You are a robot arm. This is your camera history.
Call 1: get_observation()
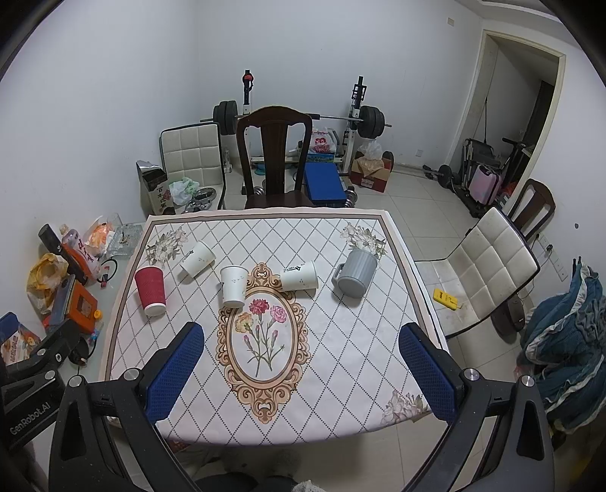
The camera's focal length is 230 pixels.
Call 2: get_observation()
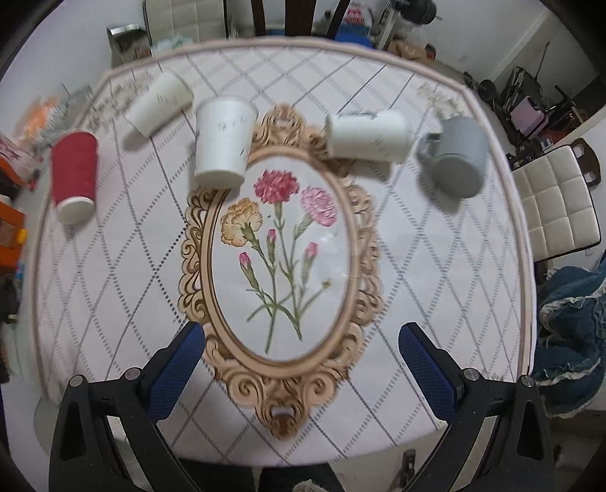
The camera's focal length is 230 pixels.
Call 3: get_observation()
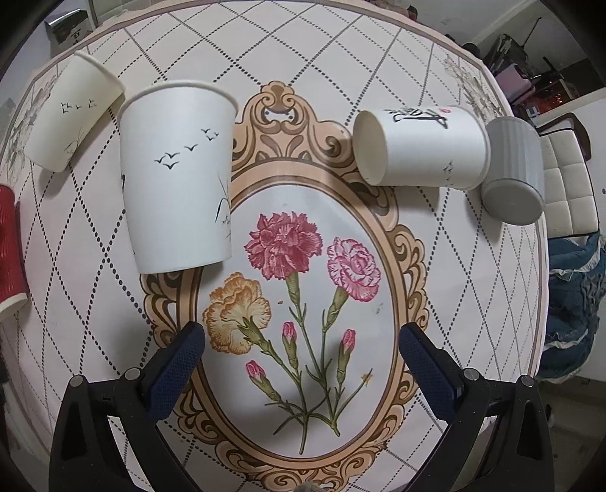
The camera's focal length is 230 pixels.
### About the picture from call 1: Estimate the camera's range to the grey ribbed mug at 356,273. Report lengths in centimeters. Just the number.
55.3

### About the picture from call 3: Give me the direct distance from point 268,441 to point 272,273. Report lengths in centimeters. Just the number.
13.8

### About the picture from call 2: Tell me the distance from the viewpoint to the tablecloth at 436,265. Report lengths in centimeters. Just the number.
25.5

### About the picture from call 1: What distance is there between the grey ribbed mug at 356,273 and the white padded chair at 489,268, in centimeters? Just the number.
79.9

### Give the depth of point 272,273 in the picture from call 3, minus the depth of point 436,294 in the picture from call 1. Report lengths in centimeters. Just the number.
-80.6

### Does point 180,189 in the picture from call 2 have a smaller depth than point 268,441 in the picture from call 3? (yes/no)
No.

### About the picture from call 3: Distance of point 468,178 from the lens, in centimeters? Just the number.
13.1

